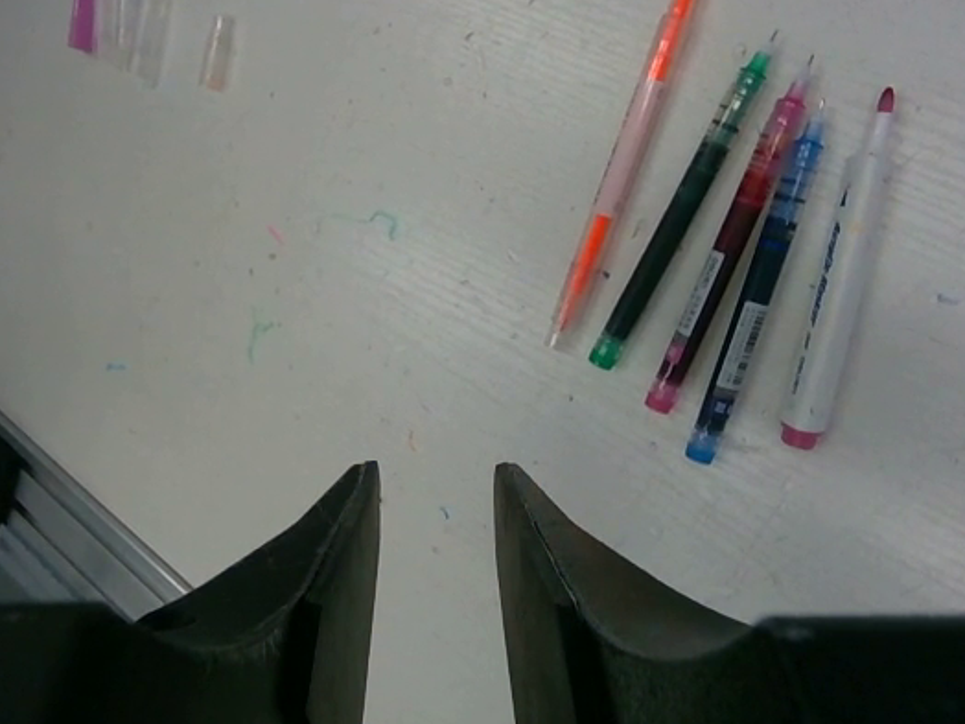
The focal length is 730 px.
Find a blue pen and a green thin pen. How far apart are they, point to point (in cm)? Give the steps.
Blue pen: at (789, 198), depth ≈ 22.5 cm
Green thin pen: at (708, 161), depth ≈ 23.6 cm
Offset in the image plane ≈ 2.6 cm
Depth offset = 23.6 - 22.5 = 1.1 cm
Straight-line distance = sqrt(offset in the image plane^2 + depth offset^2) = sqrt(2.6^2 + 1.1^2) = 2.8 cm
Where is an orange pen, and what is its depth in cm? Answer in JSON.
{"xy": [641, 115], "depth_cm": 24.5}
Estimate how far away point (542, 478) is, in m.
0.283
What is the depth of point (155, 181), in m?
0.373
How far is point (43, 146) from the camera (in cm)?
41.6
